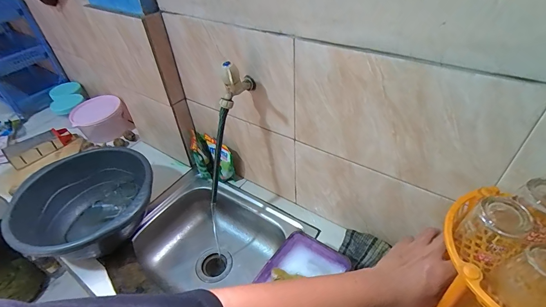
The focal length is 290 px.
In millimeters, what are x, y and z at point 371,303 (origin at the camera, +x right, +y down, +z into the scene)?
(135, 206, 405)

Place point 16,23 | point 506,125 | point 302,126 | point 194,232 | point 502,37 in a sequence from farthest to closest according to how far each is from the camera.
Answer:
point 16,23
point 194,232
point 302,126
point 506,125
point 502,37

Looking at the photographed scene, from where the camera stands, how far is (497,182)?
19.34 inches

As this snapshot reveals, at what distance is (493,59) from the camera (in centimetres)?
40.1

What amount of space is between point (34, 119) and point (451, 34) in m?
1.67

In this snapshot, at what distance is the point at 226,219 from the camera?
0.97 metres

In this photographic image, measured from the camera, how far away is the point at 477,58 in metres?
0.41

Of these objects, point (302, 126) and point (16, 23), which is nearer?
point (302, 126)

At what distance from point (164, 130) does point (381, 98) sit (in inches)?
35.33

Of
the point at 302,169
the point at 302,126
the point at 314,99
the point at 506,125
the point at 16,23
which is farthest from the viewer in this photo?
the point at 16,23

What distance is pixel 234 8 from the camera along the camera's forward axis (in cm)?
66.7

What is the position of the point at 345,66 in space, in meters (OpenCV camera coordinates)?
(0.132, -0.157, 0.533)

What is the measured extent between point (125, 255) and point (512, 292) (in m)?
0.83

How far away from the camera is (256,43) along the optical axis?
2.038ft

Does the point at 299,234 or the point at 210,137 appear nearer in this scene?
the point at 299,234

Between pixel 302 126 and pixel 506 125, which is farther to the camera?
pixel 302 126

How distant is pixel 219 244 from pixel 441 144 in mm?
702

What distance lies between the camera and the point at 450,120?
475mm

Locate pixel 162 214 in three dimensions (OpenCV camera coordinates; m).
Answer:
(-0.350, 0.192, 0.930)

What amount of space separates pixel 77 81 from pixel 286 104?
123.9cm

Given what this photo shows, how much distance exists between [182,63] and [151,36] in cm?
9.9

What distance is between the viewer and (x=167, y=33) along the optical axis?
2.561ft

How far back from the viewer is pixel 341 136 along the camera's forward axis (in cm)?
63.3
